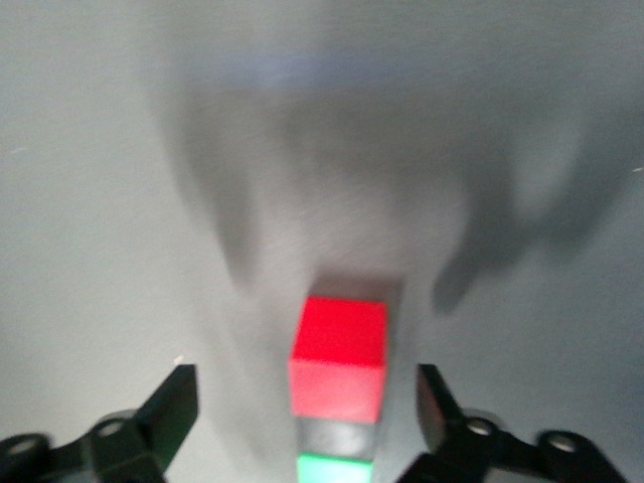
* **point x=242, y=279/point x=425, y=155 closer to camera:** point x=425, y=155
